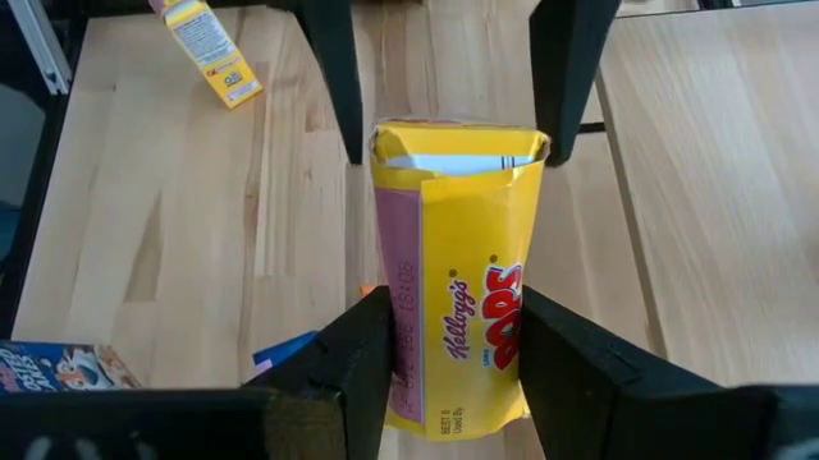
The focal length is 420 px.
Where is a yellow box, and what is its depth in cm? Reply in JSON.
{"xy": [192, 21], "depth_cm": 34.8}
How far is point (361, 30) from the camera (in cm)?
48.0
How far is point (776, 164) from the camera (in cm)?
25.0
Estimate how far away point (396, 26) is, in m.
0.480
